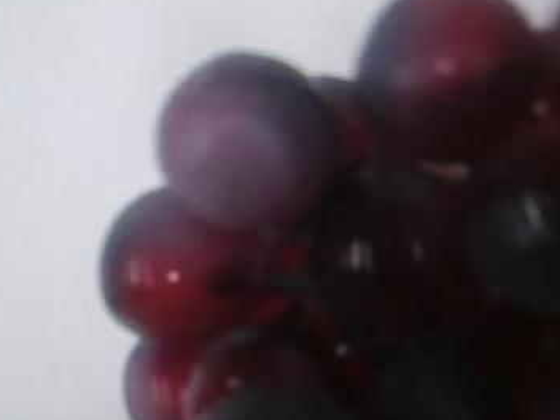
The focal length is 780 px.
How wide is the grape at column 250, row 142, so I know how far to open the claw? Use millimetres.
20 millimetres
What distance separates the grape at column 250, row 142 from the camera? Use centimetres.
8.2 centimetres
